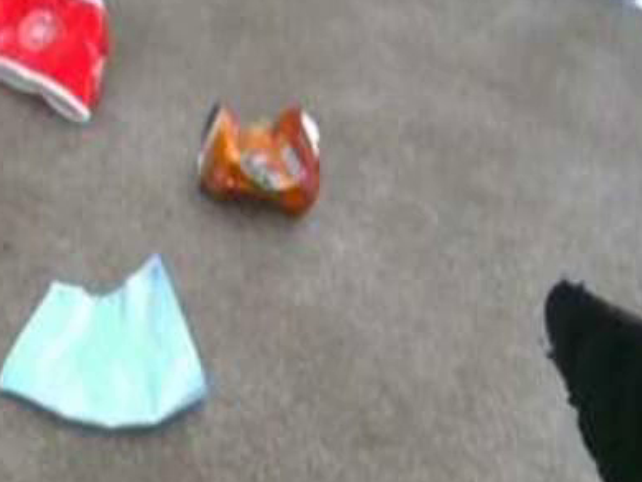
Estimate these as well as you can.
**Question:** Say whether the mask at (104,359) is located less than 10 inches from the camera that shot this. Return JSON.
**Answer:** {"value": false}

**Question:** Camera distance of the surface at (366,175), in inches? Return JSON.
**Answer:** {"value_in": 28.8}

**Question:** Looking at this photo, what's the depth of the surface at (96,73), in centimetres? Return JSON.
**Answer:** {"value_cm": 68.6}

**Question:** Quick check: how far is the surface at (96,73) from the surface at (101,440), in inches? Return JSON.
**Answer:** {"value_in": 12.3}

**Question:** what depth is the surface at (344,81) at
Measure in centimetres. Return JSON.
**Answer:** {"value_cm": 84.1}

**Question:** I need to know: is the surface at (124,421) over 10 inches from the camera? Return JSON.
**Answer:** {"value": true}

